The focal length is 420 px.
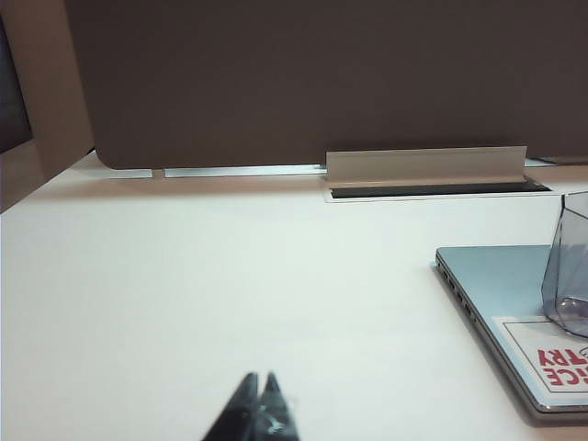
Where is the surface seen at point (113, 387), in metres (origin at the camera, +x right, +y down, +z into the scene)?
(-0.147, 0.129, 0.327)

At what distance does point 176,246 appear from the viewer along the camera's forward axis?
0.542 m

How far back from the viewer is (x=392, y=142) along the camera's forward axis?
2.567 feet

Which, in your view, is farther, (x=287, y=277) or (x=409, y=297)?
(x=287, y=277)

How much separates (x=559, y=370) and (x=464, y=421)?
8.3 cm

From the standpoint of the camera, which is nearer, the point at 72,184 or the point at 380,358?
the point at 380,358

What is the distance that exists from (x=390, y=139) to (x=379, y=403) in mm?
563

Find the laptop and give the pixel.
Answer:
(501, 286)

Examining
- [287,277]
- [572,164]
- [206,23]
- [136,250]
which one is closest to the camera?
[287,277]

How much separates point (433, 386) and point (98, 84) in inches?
27.40

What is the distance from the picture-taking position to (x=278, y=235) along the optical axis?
567 mm

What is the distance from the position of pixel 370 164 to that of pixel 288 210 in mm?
208

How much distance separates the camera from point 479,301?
0.388 meters

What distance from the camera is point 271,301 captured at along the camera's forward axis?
0.428 m

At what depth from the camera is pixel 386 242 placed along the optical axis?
1.787ft

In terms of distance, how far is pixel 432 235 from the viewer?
56.0 cm

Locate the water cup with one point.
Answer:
(569, 265)

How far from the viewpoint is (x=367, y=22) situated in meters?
0.688

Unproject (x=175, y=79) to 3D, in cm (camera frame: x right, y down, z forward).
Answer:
(-21.5, -24.3, 71.6)
